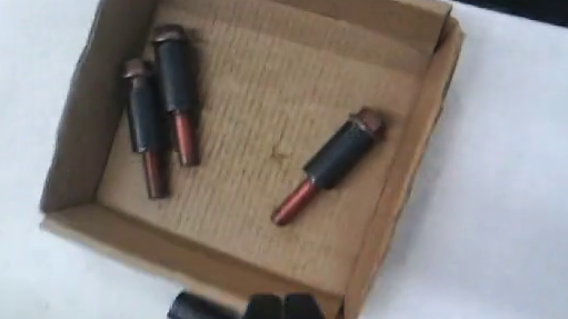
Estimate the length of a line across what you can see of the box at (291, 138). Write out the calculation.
True size ≈ 16.8 cm
Endpoints: (77, 67), (411, 178)
Size in pixels = √((411 - 77)² + (178 - 67)²) = 352 px
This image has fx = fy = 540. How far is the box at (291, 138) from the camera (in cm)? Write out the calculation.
Depth = focal length · true size / size in pixels = 540 · 16.8 / 352 = 25.8 cm
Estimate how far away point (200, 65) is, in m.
0.295
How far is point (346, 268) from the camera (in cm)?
28.1
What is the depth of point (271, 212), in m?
0.288
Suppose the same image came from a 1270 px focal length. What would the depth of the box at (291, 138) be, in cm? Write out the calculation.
Depth = focal length · true size / size in pixels = 1270 · 16.8 / 352 = 60.6 cm
